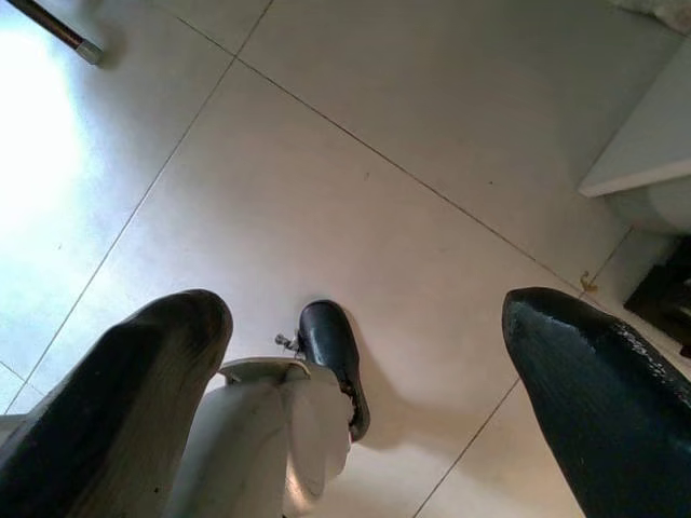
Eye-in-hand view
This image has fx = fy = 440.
- Find the depth of the spot at pixel column 356, row 128. Use a full sentence.
- From where the picture was taken, the spot at pixel column 356, row 128 is about 0.601 metres away.
- The spot at pixel column 444, row 309 is how far from the camera? Use a full sentence.
- The spot at pixel column 444, row 309 is at a depth of 0.600 metres.
- Can you tell me whether the spot at pixel column 109, row 196 or the spot at pixel column 156, row 327 is closer to the camera? Use a full sentence.
- Comparing the spot at pixel column 109, row 196 and the spot at pixel column 156, row 327, the smaller distance from the camera belongs to the spot at pixel column 156, row 327.
- Depth reading at the spot at pixel column 425, row 488? Use a full sentence.
- The spot at pixel column 425, row 488 is at a depth of 0.616 metres.
